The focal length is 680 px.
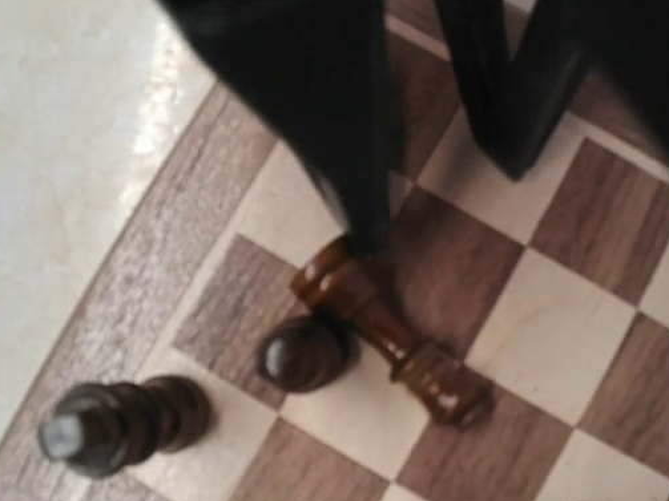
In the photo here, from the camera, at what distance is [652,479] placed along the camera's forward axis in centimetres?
14.2

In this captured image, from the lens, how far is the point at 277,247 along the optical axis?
0.513 ft

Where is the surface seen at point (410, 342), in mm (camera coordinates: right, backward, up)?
(16, -142, -19)

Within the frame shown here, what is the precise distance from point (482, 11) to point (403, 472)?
101 millimetres

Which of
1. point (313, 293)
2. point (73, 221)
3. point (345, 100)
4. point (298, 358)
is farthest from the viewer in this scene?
point (73, 221)

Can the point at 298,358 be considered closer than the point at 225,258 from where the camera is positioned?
Yes

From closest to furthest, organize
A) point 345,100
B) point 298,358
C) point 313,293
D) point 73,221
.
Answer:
1. point 345,100
2. point 298,358
3. point 313,293
4. point 73,221

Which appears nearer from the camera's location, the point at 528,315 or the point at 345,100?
the point at 345,100

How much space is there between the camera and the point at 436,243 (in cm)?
15.3

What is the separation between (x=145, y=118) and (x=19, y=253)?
0.053 meters

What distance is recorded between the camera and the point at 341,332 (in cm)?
15.1

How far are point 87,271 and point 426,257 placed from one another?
0.096 m

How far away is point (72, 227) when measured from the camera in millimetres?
187

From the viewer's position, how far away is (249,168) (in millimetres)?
160

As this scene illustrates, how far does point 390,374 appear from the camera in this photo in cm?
14.3

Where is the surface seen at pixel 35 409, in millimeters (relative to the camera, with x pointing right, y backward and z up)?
(-73, -155, -39)

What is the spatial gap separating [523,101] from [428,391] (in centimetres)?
6.2

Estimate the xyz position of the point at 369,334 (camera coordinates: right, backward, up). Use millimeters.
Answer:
(7, -142, -18)

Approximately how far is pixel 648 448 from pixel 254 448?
90mm

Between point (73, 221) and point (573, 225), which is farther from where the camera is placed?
point (73, 221)

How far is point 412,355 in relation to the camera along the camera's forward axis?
5.51 inches

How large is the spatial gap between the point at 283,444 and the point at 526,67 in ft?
0.313

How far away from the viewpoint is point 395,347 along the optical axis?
0.141 m
